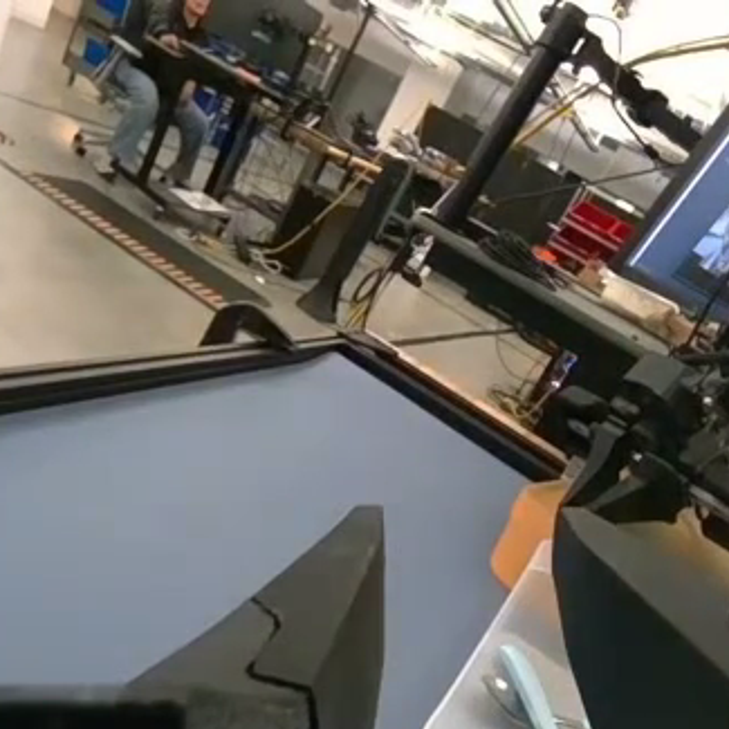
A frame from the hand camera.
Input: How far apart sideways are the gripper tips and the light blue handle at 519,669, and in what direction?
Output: right: 5.3 centimetres
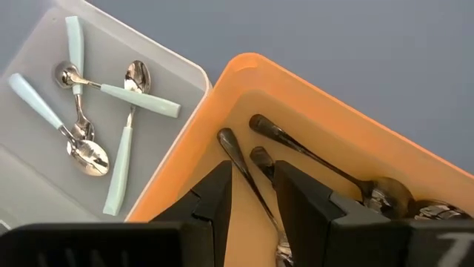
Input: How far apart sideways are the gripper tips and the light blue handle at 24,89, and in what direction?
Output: left: 24.4 centimetres
